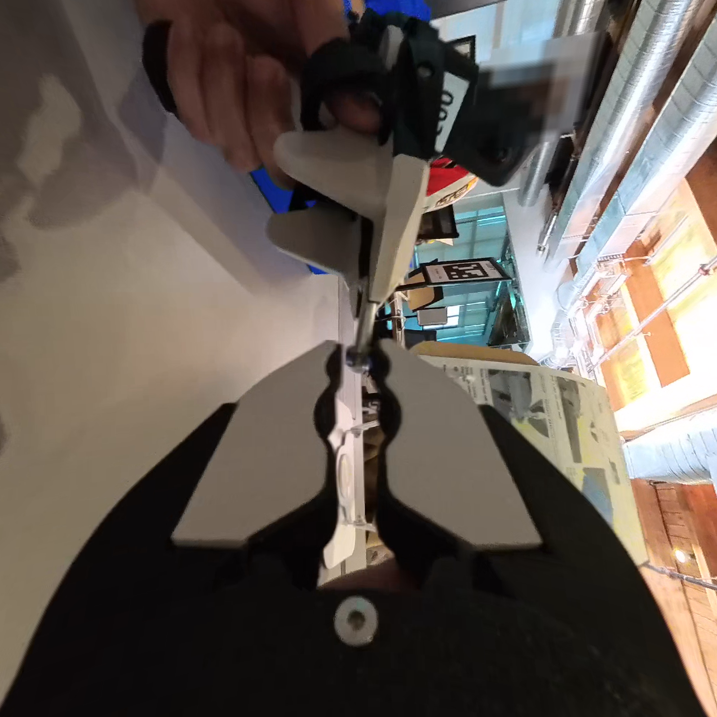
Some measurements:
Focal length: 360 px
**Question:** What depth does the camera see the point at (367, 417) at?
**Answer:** 180.0 cm

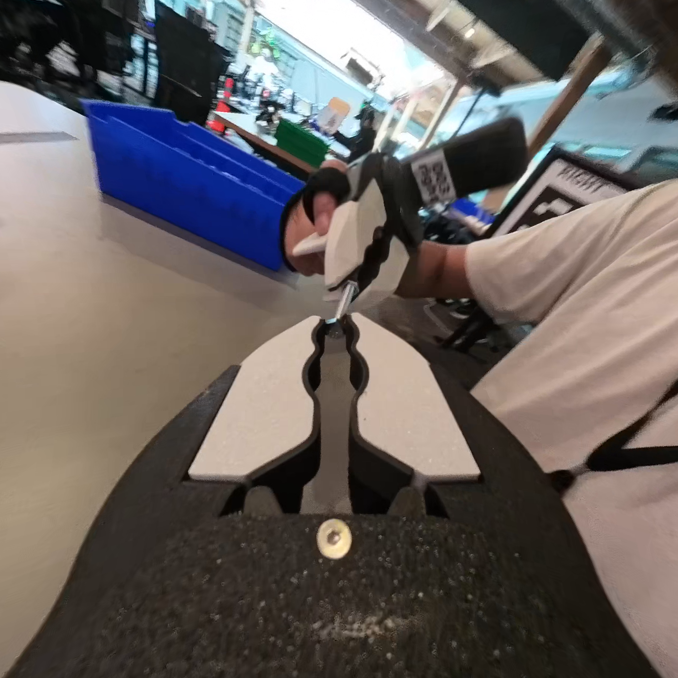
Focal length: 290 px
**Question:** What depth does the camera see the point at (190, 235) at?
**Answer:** 42.6 cm

